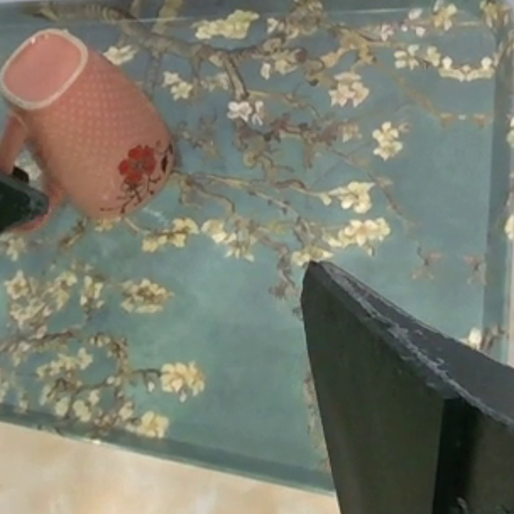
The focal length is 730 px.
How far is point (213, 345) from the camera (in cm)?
39.8
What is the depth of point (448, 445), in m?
0.08
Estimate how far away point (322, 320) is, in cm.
13.5
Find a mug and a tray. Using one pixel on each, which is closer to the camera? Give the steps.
Mug: at (88, 124), depth: about 39.9 cm
Tray: at (332, 88), depth: about 45.3 cm
Depths: 39.9 < 45.3
Answer: mug
